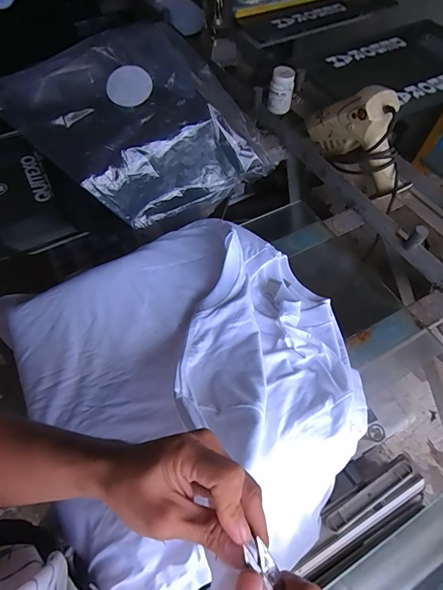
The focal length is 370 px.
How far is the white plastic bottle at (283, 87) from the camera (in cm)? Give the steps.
Edges: (285, 65), (277, 115)
Actual size ≈ 14.1 cm
Size in pixels = √((285 − 277)² + (115 − 65)²) = 51 px
Distance = focal length × actual size ÷ size in pixels = 370 × 14.1 ÷ 51 = 102.3 cm
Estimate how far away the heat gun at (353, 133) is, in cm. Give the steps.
Edges: (376, 85), (376, 196)
Actual size ≈ 24.7 cm
Size in pixels = 196 − 85 = 111 px
Distance = focal length × actual size ÷ size in pixels = 370 × 24.7 ÷ 111 = 82.3 cm
